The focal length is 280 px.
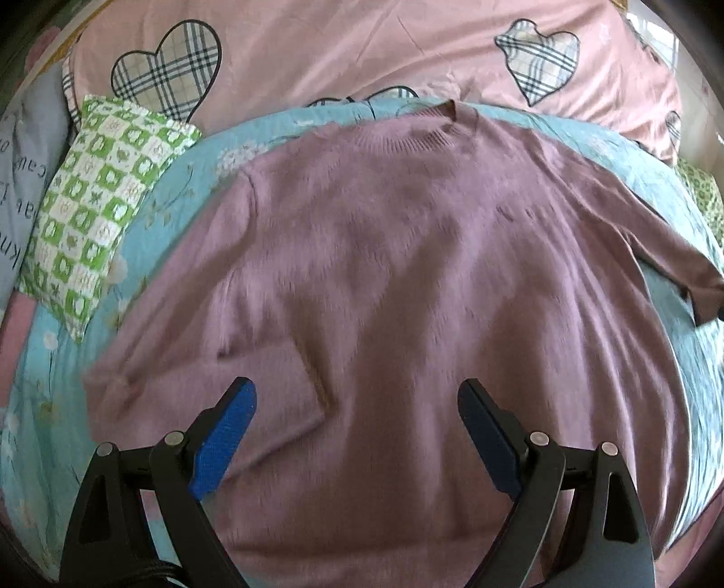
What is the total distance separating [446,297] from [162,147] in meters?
0.436

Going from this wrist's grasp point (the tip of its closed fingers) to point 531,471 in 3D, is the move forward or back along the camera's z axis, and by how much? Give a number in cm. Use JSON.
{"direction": "back", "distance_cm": 7.5}

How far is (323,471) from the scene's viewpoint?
15.3 cm

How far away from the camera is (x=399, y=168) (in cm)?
25.9

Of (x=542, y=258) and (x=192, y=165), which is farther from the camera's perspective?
(x=192, y=165)

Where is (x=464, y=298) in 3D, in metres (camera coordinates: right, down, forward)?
(0.083, -0.006, 0.206)

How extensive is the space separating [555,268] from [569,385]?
0.114 m

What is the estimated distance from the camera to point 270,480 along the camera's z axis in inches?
5.92

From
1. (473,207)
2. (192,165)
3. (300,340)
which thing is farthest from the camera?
(192,165)

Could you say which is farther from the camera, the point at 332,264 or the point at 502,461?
the point at 332,264

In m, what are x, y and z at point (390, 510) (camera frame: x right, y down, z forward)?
(0.021, 0.126, 0.138)

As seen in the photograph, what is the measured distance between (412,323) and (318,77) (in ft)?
1.106

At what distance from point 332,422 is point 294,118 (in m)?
0.374

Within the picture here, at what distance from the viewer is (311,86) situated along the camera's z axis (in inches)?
11.37

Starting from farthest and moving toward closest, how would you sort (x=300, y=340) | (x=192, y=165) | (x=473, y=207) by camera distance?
1. (x=192, y=165)
2. (x=473, y=207)
3. (x=300, y=340)

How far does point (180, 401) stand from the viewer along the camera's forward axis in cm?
15.4

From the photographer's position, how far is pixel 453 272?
214 mm

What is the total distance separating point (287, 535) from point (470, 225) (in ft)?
0.939

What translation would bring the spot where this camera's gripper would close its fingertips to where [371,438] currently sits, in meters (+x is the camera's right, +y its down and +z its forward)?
(0.009, 0.048, 0.031)

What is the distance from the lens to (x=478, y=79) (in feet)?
0.925

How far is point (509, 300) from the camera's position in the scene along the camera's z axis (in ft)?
0.664

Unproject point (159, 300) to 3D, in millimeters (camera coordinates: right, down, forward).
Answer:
(-186, -5, 217)

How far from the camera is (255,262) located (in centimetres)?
21.9

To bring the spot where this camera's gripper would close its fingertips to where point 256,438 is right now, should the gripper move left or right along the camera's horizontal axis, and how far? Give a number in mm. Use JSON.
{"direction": "left", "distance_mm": 64}

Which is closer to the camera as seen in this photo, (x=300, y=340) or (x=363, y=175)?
(x=300, y=340)

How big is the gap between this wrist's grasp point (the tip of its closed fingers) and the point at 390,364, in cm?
5.8

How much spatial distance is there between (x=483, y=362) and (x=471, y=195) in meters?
0.166
